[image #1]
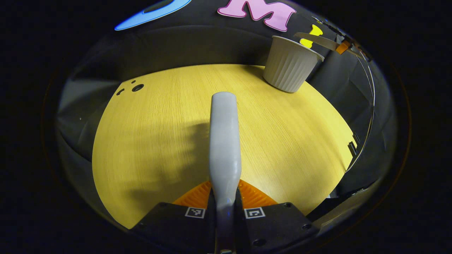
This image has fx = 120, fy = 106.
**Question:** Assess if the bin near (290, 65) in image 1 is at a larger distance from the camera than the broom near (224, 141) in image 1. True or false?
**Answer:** True

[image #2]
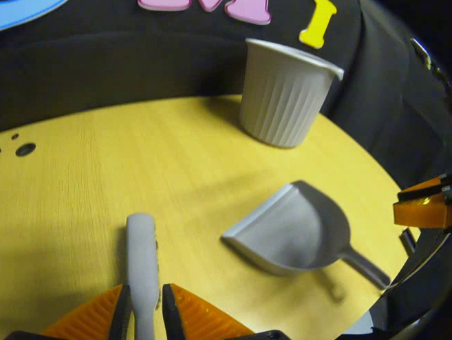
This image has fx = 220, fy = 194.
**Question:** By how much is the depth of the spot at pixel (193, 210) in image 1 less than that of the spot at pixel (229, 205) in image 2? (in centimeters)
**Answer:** 31.9 centimetres

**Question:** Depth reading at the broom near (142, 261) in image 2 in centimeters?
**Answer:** 17.6 centimetres

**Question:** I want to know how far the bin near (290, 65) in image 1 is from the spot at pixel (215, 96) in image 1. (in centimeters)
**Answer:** 39.2 centimetres

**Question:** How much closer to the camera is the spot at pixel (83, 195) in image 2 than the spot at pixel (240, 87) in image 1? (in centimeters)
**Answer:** 6.5 centimetres

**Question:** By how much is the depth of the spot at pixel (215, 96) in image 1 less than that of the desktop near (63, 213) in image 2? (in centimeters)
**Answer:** 12.8 centimetres

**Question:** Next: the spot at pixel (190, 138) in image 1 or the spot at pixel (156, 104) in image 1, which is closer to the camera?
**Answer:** The spot at pixel (190, 138) in image 1

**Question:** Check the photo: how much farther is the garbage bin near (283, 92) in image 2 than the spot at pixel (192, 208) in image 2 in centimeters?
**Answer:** 8.8 centimetres

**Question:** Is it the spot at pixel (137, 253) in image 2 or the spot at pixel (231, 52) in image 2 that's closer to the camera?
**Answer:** The spot at pixel (137, 253) in image 2

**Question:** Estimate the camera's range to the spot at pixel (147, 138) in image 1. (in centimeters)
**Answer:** 21.6 centimetres

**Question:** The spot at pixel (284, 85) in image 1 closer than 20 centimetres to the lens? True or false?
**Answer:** False

